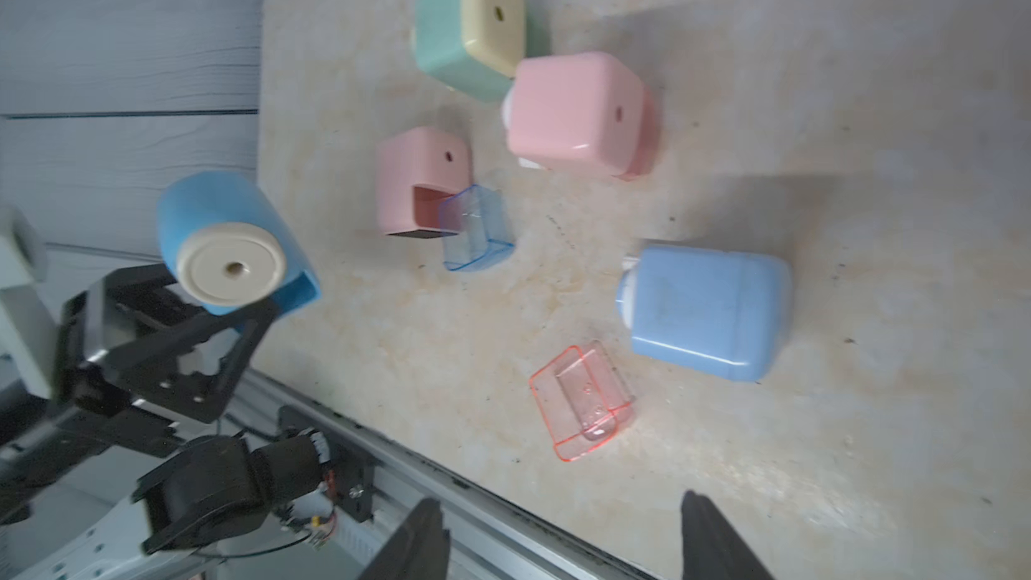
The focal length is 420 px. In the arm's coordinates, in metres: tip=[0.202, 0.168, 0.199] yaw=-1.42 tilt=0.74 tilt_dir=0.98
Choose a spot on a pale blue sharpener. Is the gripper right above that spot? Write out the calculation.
Pale blue sharpener: pixel (707, 311)
Spot straight below the gripper: (743, 361)
Gap right in the picture ~ 0.000 m
Gap up in the picture ~ 0.034 m
Picture right, in the arm's axes = (cos(yaw), sin(yaw)) = (cos(-1.42), sin(-1.42)) = (0.150, -0.989)
Picture up, in the arm's axes = (-sin(yaw), cos(yaw)) = (0.989, 0.150)
Move = gap right * picture right + gap up * picture up = 0.000 * (0.150, -0.989) + 0.034 * (0.989, 0.150) = (0.034, 0.005) m
Target = tip + move = (0.202, 0.168) + (0.034, 0.005) = (0.236, 0.173) m
Length of the move = sqrt(0.034**2 + 0.005**2) = 0.034 m
Lined up (within 0.02 m)? 0.034 >= 0.02, so no
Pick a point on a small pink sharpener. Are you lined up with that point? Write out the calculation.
Small pink sharpener: pixel (420, 174)
Spot straight below the gripper: (743, 361)
Gap right in the picture ~ -0.225 m
Gap up in the picture ~ 0.119 m
Picture right, in the arm's axes = (cos(yaw), sin(yaw)) = (cos(-1.42), sin(-1.42)) = (0.150, -0.989)
Picture up, in the arm's axes = (-sin(yaw), cos(yaw)) = (0.989, 0.150)
Move = gap right * picture right + gap up * picture up = -0.225 * (0.150, -0.989) + 0.119 * (0.989, 0.150) = (0.084, 0.240) m
Target = tip + move = (0.202, 0.168) + (0.084, 0.240) = (0.286, 0.408) m
Length of the move = sqrt(0.084**2 + 0.240**2) = 0.254 m
Lined up (within 0.02 m)? 0.254 >= 0.02, so no
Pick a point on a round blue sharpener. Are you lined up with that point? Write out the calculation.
Round blue sharpener: pixel (227, 239)
Spot straight below the gripper: (743, 361)
Gap right in the picture ~ -0.229 m
Gap up in the picture ~ 0.065 m
Picture right, in the arm's axes = (cos(yaw), sin(yaw)) = (cos(-1.42), sin(-1.42)) = (0.150, -0.989)
Picture up, in the arm's axes = (-sin(yaw), cos(yaw)) = (0.989, 0.150)
Move = gap right * picture right + gap up * picture up = -0.229 * (0.150, -0.989) + 0.065 * (0.989, 0.150) = (0.030, 0.236) m
Target = tip + move = (0.202, 0.168) + (0.030, 0.236) = (0.232, 0.404) m
Length of the move = sqrt(0.030**2 + 0.236**2) = 0.238 m
Lined up (within 0.02 m)? 0.238 >= 0.02, so no
